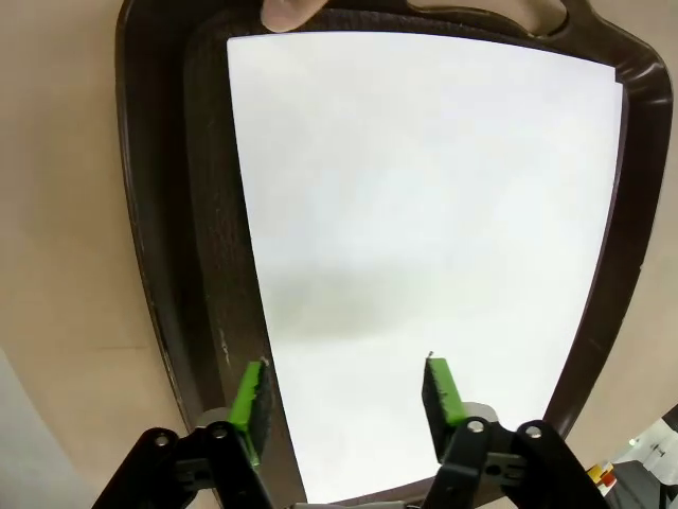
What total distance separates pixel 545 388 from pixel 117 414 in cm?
30.3

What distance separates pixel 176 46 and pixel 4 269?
13.6 centimetres

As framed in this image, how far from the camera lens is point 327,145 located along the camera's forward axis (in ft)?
0.480

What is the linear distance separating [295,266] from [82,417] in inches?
6.35

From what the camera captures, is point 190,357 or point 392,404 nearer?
point 190,357

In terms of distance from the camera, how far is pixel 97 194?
0.455 feet

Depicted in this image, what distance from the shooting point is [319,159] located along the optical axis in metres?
0.148

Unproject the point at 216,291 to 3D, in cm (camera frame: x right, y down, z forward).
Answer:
(-5.1, 1.4, 16.1)

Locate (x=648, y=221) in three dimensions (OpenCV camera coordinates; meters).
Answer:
(0.205, -0.024, 0.189)

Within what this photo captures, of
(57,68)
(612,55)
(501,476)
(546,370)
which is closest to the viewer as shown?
(501,476)

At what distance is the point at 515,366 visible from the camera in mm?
235

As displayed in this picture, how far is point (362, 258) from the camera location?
0.171 m

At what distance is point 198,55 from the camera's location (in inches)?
4.73

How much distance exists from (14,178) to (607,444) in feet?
2.237

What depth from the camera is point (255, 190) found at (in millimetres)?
147

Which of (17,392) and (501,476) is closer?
(501,476)

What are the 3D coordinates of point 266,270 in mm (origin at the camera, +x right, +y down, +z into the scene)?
(-29, 5, 162)

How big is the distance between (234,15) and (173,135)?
50 mm

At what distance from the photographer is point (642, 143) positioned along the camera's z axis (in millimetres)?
176

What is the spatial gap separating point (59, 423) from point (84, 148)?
169 millimetres

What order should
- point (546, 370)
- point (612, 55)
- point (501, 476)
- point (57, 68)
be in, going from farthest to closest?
point (546, 370) > point (612, 55) > point (57, 68) > point (501, 476)

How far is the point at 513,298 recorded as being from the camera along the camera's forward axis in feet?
0.676

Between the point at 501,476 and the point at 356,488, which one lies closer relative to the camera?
the point at 501,476
